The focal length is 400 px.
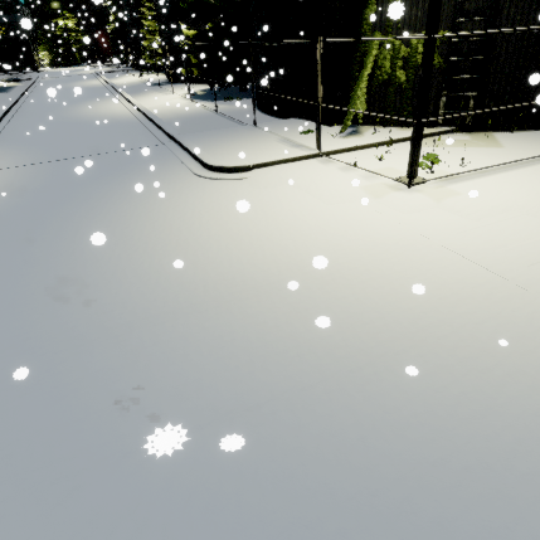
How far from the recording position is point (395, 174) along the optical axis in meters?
10.4

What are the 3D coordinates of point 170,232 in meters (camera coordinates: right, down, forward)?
(-2.08, -0.79, 8.24)

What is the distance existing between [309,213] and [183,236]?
275 centimetres

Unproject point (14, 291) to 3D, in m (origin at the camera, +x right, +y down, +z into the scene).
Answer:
(-4.25, 0.35, 6.51)

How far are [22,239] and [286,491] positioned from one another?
25.0 ft

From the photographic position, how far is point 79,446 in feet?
13.0

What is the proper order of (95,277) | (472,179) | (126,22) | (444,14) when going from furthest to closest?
(126,22), (444,14), (472,179), (95,277)

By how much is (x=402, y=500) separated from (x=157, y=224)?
690 cm

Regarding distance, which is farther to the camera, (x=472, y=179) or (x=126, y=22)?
(x=126, y=22)

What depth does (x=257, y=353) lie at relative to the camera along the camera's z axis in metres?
5.03

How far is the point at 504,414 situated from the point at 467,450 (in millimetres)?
631

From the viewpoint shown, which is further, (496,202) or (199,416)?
(496,202)

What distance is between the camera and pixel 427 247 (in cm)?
721

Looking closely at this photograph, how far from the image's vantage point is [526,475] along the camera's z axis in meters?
3.60

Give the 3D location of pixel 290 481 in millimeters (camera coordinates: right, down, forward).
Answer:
(168, 1860, 3588)

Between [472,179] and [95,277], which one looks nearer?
[95,277]

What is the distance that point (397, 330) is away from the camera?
5.29 m

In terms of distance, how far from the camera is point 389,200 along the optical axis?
356 inches

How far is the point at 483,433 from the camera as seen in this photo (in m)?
3.96

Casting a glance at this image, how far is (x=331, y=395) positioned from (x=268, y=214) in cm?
513

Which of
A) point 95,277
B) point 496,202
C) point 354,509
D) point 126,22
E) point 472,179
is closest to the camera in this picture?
point 354,509

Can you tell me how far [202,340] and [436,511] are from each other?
3.13m

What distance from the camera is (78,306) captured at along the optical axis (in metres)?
6.05
